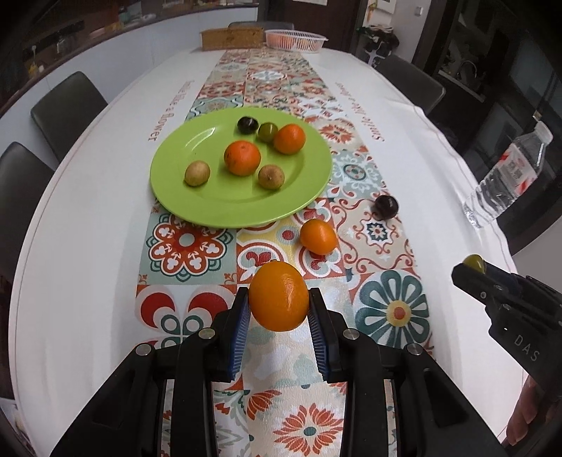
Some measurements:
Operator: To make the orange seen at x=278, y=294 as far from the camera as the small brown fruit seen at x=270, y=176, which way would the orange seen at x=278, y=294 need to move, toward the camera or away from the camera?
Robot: away from the camera
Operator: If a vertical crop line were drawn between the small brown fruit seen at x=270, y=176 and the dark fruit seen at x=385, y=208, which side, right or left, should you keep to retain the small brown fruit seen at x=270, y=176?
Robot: left
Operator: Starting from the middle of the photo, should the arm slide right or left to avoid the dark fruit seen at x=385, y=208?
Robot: left
